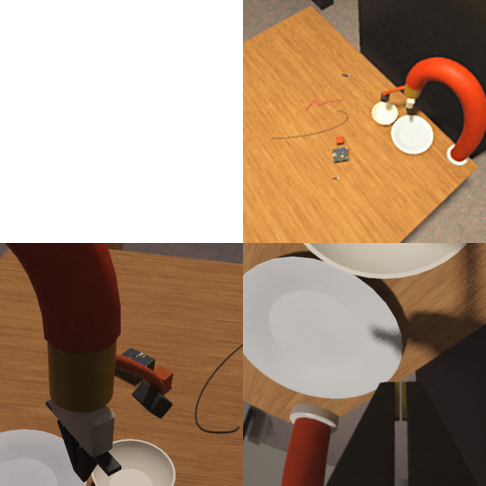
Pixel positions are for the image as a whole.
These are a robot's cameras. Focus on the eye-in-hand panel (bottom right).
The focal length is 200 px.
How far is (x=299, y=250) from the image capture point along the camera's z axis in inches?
5.51

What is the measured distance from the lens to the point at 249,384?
31.6 cm

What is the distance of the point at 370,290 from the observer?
0.137m

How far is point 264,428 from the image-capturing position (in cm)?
228.7

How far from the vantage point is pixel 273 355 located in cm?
22.9

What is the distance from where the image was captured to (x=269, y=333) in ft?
0.684

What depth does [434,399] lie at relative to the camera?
0.664 m

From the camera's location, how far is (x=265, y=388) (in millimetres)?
315
